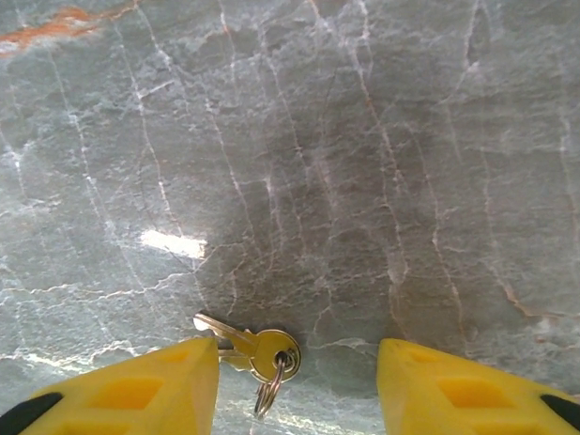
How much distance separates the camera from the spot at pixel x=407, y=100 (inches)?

around 2.9 inches

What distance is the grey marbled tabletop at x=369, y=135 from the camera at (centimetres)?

around 7.8 centimetres

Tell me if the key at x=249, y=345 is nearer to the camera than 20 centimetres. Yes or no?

yes

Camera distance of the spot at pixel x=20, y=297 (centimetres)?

around 10.8 centimetres

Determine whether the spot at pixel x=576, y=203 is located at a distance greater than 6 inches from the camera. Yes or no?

no

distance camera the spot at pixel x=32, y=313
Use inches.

around 4.3 inches

